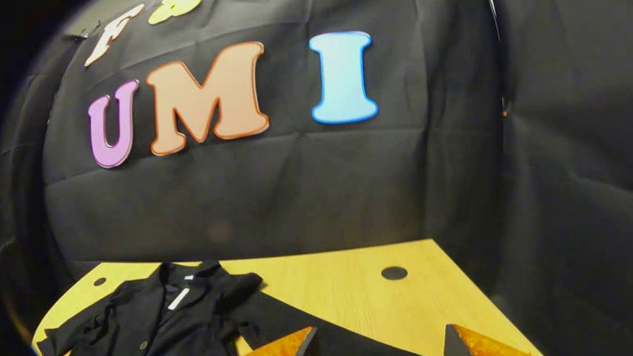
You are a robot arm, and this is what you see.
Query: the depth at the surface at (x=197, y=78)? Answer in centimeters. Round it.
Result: 64 centimetres
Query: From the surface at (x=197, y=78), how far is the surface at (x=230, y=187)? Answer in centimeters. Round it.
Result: 36 centimetres
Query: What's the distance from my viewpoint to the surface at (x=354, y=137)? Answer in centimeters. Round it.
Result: 64 centimetres
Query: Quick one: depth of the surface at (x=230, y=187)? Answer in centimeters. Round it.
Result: 67 centimetres
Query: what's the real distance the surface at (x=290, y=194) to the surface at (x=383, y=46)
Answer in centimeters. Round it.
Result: 50 centimetres
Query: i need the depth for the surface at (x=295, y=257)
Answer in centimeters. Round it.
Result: 59 centimetres
